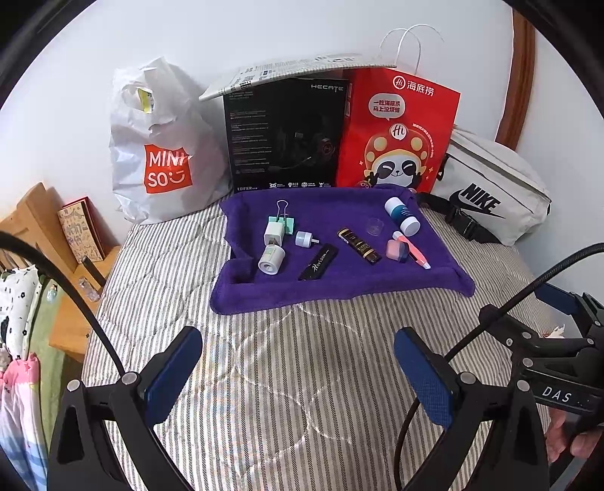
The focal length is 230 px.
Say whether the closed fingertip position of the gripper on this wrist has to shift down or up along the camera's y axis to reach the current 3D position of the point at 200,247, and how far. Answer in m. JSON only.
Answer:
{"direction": "up", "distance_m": 0.057}

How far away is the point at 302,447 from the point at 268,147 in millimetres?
446

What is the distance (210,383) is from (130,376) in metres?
0.188

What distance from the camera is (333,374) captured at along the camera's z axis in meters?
0.234

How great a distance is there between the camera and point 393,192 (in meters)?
0.416

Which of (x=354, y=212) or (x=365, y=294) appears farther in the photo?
(x=354, y=212)

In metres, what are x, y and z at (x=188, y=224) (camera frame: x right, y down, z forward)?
(-0.204, -0.069, 0.394)

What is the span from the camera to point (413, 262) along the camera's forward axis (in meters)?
0.340

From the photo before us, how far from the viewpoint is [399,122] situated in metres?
0.341

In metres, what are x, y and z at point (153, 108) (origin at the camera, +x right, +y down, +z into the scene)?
(-0.189, -0.200, 0.209)

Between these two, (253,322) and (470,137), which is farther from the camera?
(470,137)

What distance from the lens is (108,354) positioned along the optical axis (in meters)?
0.220

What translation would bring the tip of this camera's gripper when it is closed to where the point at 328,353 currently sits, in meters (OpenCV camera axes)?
(0.036, 0.072, 0.121)

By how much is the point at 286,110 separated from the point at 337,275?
0.283 metres

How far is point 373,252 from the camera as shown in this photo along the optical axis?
338 mm

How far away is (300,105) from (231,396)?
430mm

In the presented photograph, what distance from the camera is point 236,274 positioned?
280mm

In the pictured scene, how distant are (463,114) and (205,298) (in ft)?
2.280

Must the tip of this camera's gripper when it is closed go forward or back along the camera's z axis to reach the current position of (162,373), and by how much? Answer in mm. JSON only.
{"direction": "back", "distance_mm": 63}

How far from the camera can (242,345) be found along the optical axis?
256mm

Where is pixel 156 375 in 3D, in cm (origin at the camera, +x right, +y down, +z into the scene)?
(-5.2, 4.2, 6.6)

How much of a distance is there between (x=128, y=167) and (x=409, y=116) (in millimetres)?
510

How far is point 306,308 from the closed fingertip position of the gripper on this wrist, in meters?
0.162

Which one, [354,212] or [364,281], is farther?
[354,212]

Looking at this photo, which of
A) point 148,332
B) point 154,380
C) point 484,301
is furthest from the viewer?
point 484,301

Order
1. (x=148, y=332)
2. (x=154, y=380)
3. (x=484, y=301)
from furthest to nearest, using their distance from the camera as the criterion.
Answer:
(x=484, y=301), (x=148, y=332), (x=154, y=380)

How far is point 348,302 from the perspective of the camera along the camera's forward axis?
0.296m
